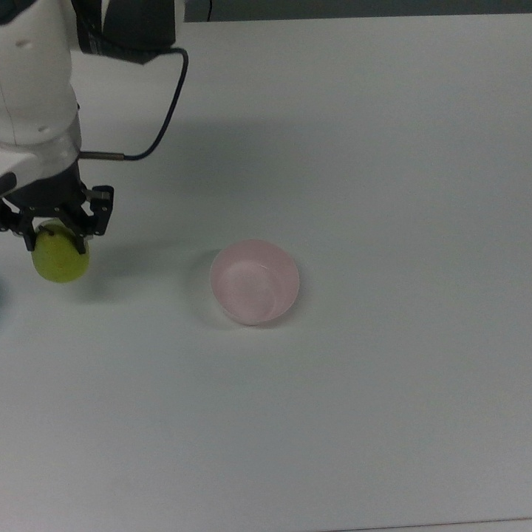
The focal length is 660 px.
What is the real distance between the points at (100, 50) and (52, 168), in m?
0.112
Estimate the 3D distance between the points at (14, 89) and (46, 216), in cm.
21.9
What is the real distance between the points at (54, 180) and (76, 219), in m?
0.096
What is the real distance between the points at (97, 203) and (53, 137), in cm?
13.9
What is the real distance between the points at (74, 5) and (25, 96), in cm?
9.2
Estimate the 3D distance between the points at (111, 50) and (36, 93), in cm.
9.3
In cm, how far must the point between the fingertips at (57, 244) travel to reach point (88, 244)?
4.1
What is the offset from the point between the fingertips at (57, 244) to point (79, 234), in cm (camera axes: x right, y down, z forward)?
3.3, -1.0, -4.2
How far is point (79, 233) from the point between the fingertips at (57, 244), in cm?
5.7
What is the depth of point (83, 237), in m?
0.748
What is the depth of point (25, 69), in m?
0.490
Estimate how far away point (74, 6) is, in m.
0.539
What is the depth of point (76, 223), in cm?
70.9
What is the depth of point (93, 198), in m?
0.688
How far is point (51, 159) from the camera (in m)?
0.584
